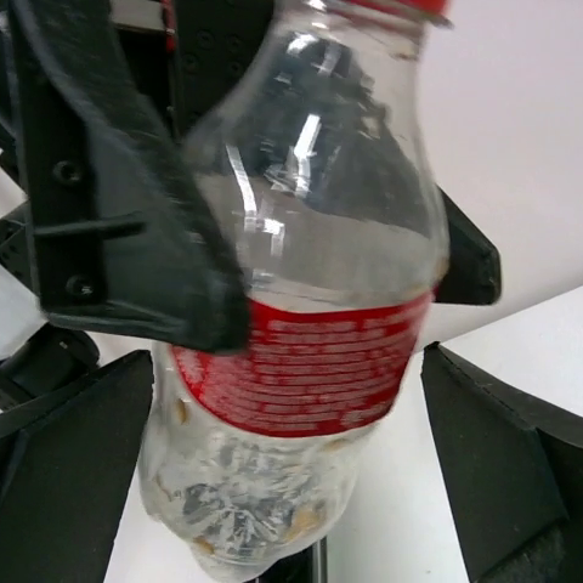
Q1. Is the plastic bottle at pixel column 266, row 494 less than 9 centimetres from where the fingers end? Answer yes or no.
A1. yes

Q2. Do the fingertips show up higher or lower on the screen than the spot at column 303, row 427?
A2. higher

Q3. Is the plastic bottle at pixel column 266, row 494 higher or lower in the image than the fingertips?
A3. lower

